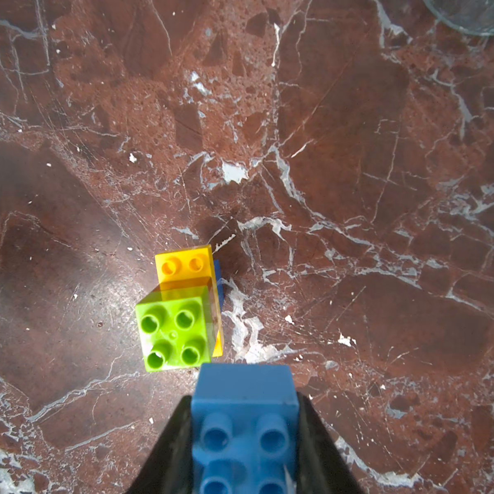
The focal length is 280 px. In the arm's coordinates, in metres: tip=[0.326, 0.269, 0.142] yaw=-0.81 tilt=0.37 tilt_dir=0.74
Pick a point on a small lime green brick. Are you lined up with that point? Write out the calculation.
Small lime green brick: at (173, 313)
Going straight down, the gripper lands at: (244, 407)
Error right in the image ~ -0.033 m
Error up in the image ~ 0.019 m
Image right, in the arm's axes = (cos(yaw), sin(yaw)) = (cos(-0.81), sin(-0.81)) = (0.689, -0.724)
Image up, in the arm's axes = (-sin(yaw), cos(yaw)) = (0.724, 0.689)
Move = error right * image right + error up * image up = -0.033 * (0.689, -0.724) + 0.019 * (0.724, 0.689) = (-0.009, 0.037) m
Goal = tip + move = (0.326, 0.269) + (-0.009, 0.037) = (0.317, 0.306) m
Length of the move = sqrt((-0.009)**2 + 0.037**2) = 0.038 m
Lined up (within 0.02 m)? 0.038 >= 0.02, so no
